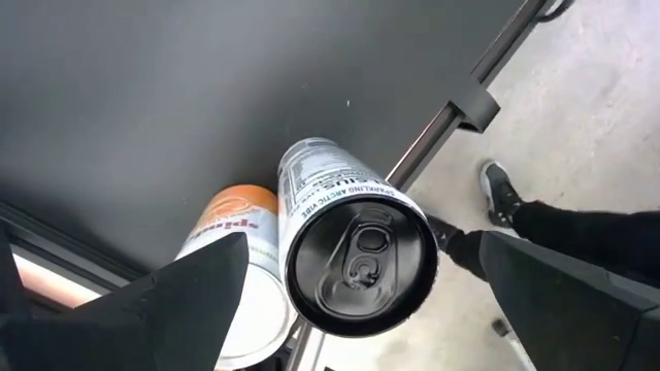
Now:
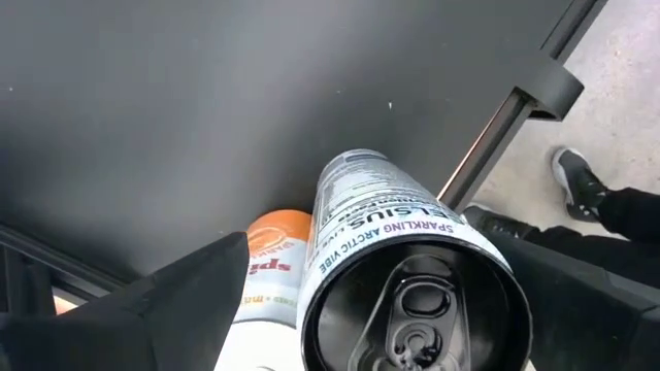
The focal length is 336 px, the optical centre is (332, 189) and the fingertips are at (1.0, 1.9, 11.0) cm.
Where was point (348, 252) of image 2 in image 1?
[323, 204]
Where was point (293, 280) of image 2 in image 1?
[261, 235]
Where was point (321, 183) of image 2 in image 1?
[285, 163]
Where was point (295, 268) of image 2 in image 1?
[263, 227]
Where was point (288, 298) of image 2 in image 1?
[258, 247]
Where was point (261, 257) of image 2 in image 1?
[232, 217]
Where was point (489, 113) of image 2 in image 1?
[427, 120]
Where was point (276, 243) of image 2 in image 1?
[244, 209]
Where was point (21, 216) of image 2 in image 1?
out of view
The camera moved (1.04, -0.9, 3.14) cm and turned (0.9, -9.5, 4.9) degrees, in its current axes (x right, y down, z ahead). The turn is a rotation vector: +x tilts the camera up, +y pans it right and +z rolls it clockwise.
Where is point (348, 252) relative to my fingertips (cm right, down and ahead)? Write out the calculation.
In image 1: (323, 204)
Lens distortion: small
With the camera's turn undone = (323, 204) rotated by (-0.9, 9.5, -4.9) degrees = (381, 208)
Shift in y = 208 - 252 = -44 px
Pixels from centre = 208 - 189 = 19 px
Depth = (focal length * move down - pixels from centre * move ahead) / shift = (336 * (-0.9) - 19 * 3.14) / (-44) = (-302.4 - 59.66) / (-44) = -362.06 / (-44) = 8.2 cm
Right of the camera = (x - centre x) * depth / focal length = (348 - 332) * 8.2 / 336 = 0.4 cm
Down from the camera = (y - centre y) * depth / focal length = (252 - 189) * 8.2 / 336 = 1.5 cm
Offset = (right, down, depth) - fingertips = (0.4, 1.5, 8.2) - (1.0, 1.9, 11.0) = (-0.6, -0.4, -2.8) cm
Is that point where the fingertips would close? maybe
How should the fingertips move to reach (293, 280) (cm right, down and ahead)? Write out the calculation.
In image 1: (261, 235)
Lens distortion: small
With the camera's turn undone = (261, 235) rotated by (-0.9, 9.5, -4.9) degrees = (322, 243)
Shift in y = 243 - 280 = -37 px
Pixels from centre = 243 - 189 = 54 px
Depth = (focal length * move down - pixels from centre * move ahead) / shift = (336 * (-0.9) - 54 * 3.14) / (-37) = (-302.4 - 169.56) / (-37) = -471.96 / (-37) = 12.8 cm
Right of the camera = (x - centre x) * depth / focal length = (293 - 332) * 12.8 / 336 = -1.5 cm
Down from the camera = (y - centre y) * depth / focal length = (280 - 189) * 12.8 / 336 = 3.5 cm
Offset = (right, down, depth) - fingertips = (-1.5, 3.5, 12.8) - (1.0, 1.9, 11.0) = (-2.5, 1.6, 1.8) cm
Is that point where the fingertips would close? no
